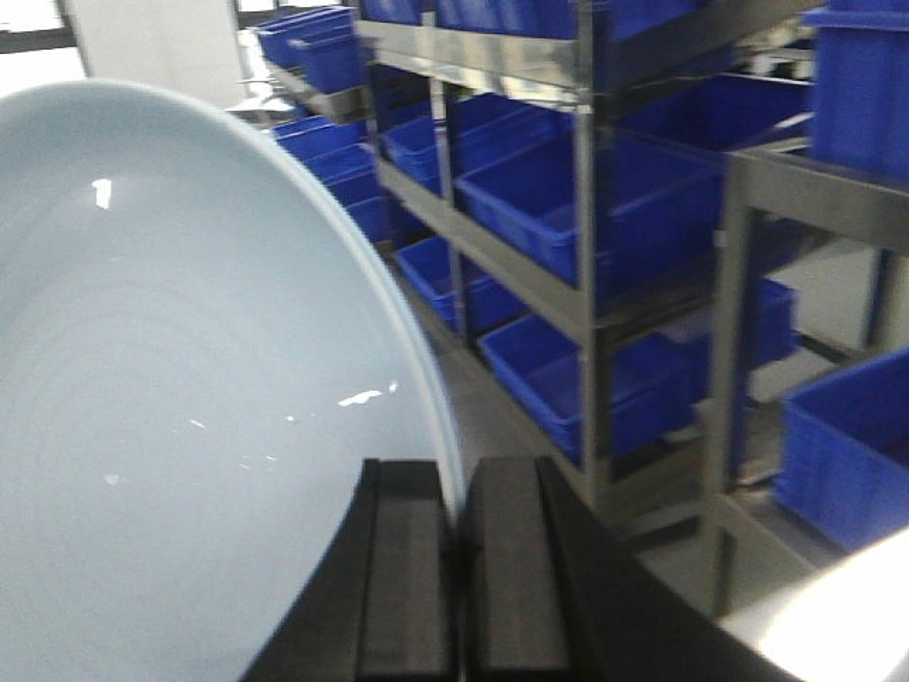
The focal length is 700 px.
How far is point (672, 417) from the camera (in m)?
1.586
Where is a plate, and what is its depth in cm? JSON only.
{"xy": [213, 348], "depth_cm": 16.3}
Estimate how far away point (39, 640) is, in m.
0.163
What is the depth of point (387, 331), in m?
0.143
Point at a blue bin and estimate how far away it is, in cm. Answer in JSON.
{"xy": [844, 479], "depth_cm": 93.7}
